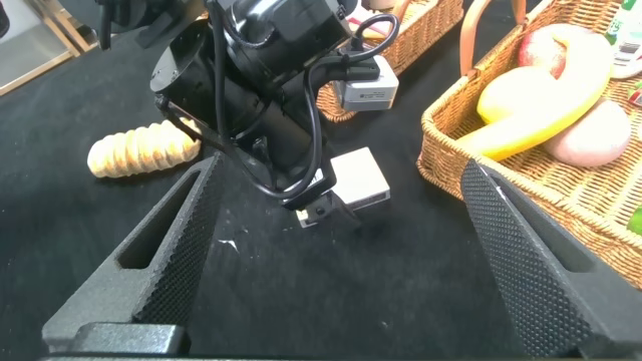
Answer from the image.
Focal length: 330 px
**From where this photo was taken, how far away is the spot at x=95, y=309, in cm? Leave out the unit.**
6.9

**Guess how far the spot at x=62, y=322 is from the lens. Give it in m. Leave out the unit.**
0.067

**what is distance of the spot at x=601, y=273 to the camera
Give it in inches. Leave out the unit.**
3.0

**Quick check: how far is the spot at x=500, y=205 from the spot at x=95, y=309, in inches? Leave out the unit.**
4.3

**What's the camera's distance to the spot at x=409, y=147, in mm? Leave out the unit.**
372

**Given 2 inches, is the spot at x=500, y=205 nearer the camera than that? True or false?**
false

